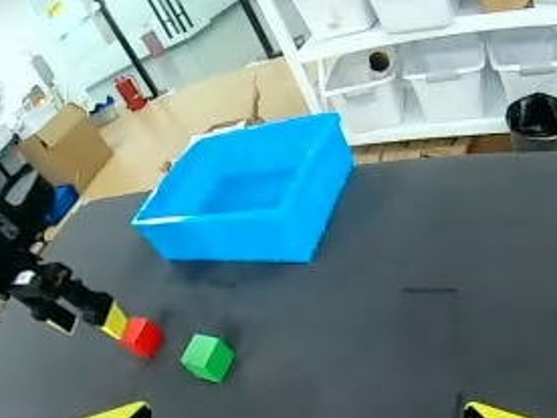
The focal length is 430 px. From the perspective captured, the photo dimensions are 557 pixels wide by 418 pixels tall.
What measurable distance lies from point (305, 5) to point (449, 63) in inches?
22.57

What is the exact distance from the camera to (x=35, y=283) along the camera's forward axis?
286 millimetres

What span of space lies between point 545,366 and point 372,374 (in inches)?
5.02

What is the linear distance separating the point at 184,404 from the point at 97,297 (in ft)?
0.40

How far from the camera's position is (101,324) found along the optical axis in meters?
0.34

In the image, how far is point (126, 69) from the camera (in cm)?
405.6

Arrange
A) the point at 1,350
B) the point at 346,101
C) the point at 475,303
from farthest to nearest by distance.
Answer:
the point at 346,101
the point at 1,350
the point at 475,303

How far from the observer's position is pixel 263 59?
137.56 inches

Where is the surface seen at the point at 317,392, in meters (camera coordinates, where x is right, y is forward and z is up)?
(0.028, 0.301, -0.138)

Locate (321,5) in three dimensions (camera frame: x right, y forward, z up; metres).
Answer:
(0.137, 1.413, 0.740)

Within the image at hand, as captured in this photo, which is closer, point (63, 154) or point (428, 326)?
point (428, 326)

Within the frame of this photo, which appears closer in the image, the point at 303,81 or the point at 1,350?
the point at 1,350

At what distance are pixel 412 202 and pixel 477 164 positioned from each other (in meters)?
0.08

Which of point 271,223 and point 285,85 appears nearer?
point 271,223

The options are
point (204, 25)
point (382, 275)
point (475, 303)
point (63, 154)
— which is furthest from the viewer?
point (204, 25)

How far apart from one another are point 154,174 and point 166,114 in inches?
41.41

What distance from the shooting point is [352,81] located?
1658 millimetres

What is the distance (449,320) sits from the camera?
296mm

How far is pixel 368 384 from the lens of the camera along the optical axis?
28.8cm

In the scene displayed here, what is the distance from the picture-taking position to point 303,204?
0.40m

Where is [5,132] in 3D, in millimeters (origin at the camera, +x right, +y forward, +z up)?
(-2495, 3276, 767)

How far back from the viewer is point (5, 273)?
0.934 feet

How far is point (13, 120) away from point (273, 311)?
421.1cm
